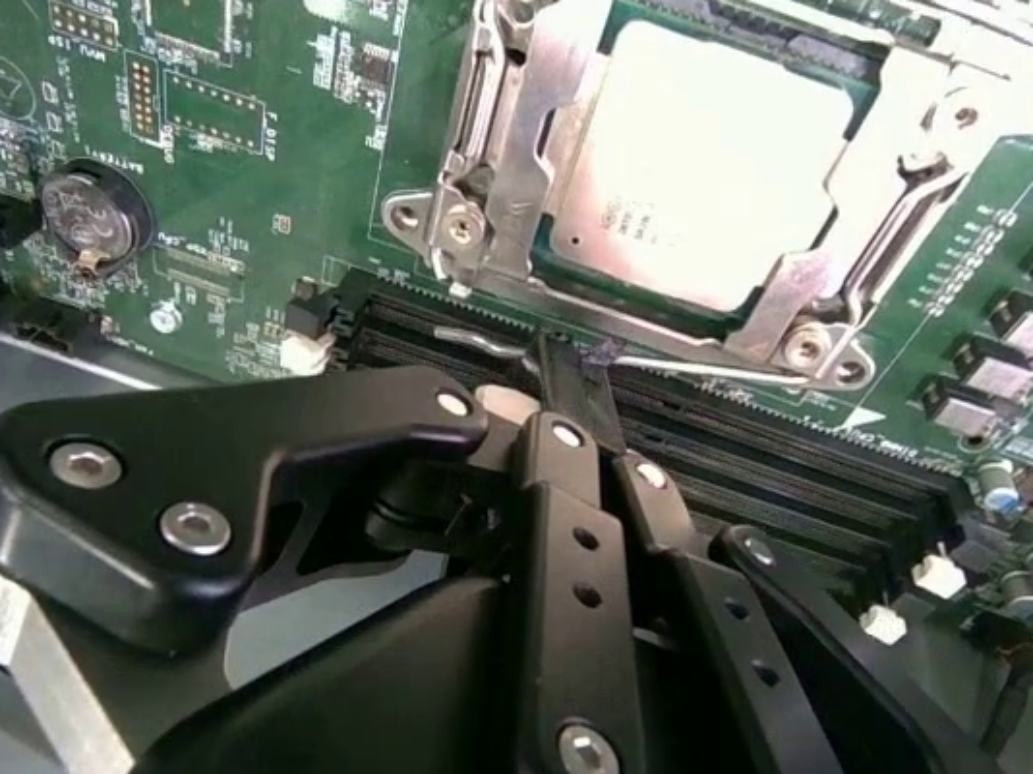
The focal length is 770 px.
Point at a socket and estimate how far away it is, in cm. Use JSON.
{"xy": [554, 260], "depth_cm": 14.7}
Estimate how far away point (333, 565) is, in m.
0.103
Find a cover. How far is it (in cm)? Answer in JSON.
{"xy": [505, 142], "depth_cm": 13.1}
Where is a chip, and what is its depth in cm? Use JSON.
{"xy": [716, 153], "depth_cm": 12.4}
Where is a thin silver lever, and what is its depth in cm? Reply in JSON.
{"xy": [697, 362], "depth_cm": 16.0}
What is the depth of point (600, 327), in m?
0.156
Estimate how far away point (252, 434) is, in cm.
8.6
